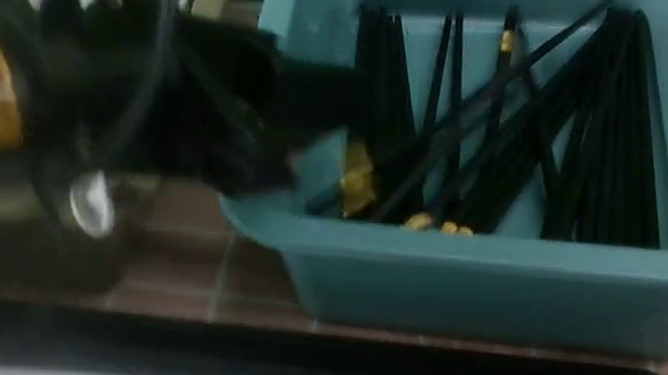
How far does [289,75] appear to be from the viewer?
0.36 metres

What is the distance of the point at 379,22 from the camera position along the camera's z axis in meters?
0.59

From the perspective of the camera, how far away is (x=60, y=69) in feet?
1.03

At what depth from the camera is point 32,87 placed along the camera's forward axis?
308 mm

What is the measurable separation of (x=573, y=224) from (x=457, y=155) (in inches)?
2.58

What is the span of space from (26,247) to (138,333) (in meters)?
0.06

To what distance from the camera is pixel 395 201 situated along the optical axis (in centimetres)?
47.3

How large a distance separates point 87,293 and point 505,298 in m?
0.19

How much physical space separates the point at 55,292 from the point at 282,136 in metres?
0.16

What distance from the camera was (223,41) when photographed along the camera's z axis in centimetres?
35.9

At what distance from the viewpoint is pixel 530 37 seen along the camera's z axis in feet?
1.96

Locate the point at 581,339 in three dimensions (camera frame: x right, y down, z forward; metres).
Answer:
(0.103, 0.063, 0.437)

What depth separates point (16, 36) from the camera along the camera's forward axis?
313 millimetres

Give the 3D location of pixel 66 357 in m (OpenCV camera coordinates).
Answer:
(-0.113, 0.072, 0.429)

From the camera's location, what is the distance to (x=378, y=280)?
40.5 centimetres

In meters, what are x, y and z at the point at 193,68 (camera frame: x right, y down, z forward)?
(-0.047, -0.040, 0.343)

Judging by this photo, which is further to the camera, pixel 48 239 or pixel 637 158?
pixel 637 158

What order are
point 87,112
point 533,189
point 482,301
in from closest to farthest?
1. point 87,112
2. point 482,301
3. point 533,189

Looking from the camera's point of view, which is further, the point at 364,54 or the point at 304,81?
the point at 364,54

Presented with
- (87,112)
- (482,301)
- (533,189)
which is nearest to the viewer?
(87,112)

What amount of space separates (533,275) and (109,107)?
0.17m

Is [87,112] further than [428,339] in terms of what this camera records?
No

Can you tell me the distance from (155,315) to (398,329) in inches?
4.17
